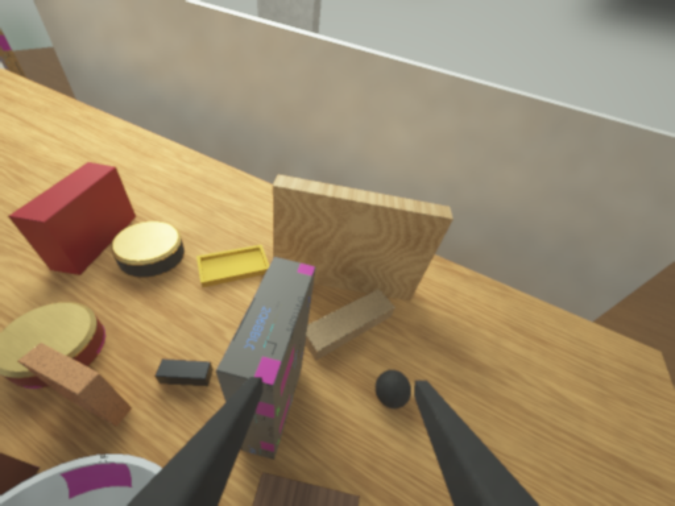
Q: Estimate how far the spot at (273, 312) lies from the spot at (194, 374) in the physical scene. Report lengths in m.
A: 0.18 m
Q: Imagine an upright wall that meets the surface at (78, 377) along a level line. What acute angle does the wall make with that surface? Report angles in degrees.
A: 90°
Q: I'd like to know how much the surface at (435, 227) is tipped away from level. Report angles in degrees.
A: 90°
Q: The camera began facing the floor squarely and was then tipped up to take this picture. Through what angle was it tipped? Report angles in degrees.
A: 46°
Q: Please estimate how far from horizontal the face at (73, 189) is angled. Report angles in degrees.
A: 1°
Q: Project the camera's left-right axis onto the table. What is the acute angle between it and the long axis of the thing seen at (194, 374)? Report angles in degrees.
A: 0°
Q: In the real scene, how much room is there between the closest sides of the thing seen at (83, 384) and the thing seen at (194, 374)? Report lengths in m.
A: 0.03 m
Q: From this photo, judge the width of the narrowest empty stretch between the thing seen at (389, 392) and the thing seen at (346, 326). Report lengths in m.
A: 0.06 m
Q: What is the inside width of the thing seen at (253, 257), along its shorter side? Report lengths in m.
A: 0.04 m
